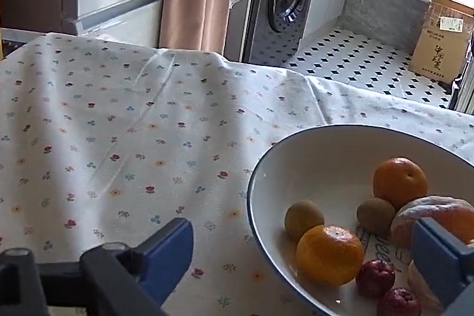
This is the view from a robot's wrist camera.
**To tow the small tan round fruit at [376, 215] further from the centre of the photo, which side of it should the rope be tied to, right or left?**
right

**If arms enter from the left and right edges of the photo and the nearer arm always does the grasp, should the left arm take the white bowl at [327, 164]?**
no

